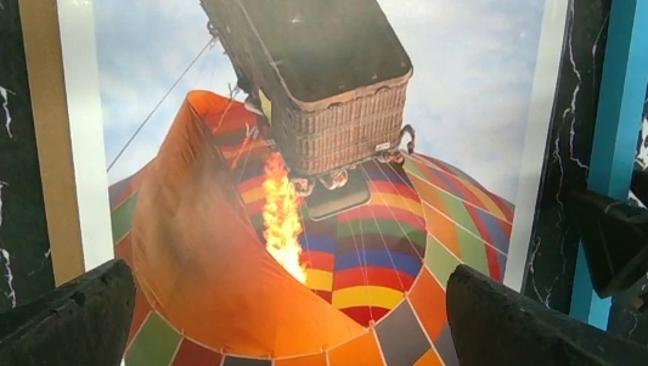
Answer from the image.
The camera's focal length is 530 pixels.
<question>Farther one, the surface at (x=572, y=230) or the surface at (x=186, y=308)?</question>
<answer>surface at (x=572, y=230)</answer>
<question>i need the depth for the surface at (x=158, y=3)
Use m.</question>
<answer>0.265</answer>
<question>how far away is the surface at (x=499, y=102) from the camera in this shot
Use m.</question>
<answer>0.348</answer>
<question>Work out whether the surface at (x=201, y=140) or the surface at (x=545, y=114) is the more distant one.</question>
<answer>surface at (x=545, y=114)</answer>
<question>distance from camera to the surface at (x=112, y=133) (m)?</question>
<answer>0.273</answer>
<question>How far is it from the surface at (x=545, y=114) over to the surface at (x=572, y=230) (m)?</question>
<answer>0.100</answer>
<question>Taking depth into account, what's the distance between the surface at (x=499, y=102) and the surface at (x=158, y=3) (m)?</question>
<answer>0.217</answer>
